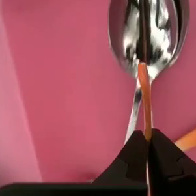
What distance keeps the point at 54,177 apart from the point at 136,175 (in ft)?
0.499

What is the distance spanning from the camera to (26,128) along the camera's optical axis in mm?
193

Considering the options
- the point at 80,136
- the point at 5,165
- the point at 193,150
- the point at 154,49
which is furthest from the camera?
the point at 5,165

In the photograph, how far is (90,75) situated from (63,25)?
4.0cm

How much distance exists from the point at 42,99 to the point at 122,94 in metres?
0.068

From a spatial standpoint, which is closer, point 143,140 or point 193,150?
point 143,140

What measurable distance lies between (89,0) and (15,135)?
0.134m

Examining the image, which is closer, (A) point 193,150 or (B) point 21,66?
(A) point 193,150

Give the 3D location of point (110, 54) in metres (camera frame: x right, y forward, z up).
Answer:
(0.009, 0.146, 0.030)

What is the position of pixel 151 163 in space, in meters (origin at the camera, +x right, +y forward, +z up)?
(0.021, 0.080, -0.026)

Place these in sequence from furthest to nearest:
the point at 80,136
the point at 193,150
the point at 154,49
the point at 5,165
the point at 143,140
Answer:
1. the point at 5,165
2. the point at 80,136
3. the point at 193,150
4. the point at 154,49
5. the point at 143,140

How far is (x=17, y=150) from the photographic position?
0.205 metres

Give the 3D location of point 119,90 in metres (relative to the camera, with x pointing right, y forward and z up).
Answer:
(0.016, 0.151, 0.006)

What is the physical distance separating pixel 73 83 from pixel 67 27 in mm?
40

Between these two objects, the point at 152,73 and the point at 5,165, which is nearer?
the point at 152,73

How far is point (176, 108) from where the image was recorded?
14.0cm

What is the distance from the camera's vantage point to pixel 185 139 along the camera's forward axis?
0.142 metres

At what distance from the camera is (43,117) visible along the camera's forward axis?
0.183m

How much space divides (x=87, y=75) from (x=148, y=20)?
0.209ft

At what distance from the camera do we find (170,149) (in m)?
0.078

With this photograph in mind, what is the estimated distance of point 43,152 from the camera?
7.59 inches

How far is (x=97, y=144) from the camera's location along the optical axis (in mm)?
171

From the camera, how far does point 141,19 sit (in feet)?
0.362
